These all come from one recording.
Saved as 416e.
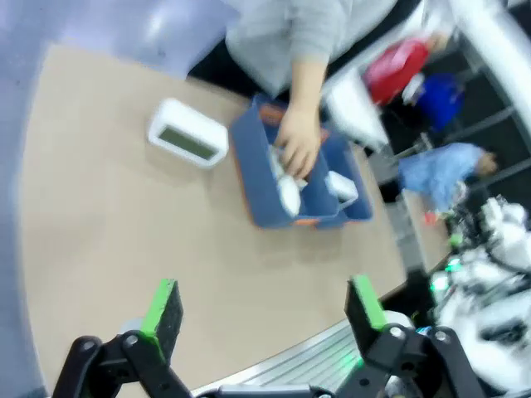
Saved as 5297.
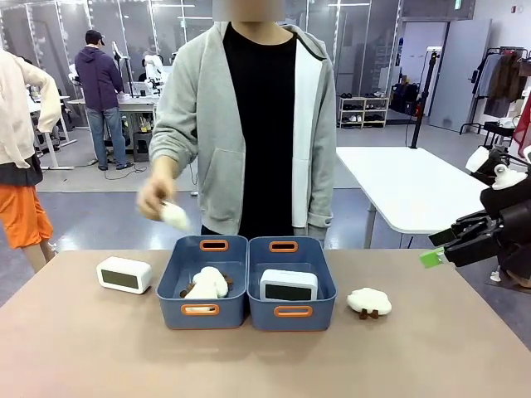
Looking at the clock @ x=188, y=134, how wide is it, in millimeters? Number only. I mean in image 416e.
87

